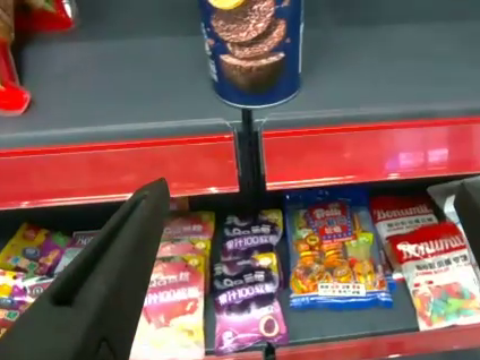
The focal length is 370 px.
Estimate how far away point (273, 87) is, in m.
0.250
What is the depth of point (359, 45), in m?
0.322
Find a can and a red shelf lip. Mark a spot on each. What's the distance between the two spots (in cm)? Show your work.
Can: at (250, 27), depth: about 21.9 cm
Red shelf lip: at (316, 356), depth: about 57.7 cm
Difference across the image: about 34.1 cm
Depth difference = 57.7 - 21.9 = 35.8 cm
Total distance = sqrt(difference across the image^2 + depth difference^2) = sqrt(34.1^2 + 35.8^2) = 49.4 cm
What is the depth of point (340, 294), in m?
0.585
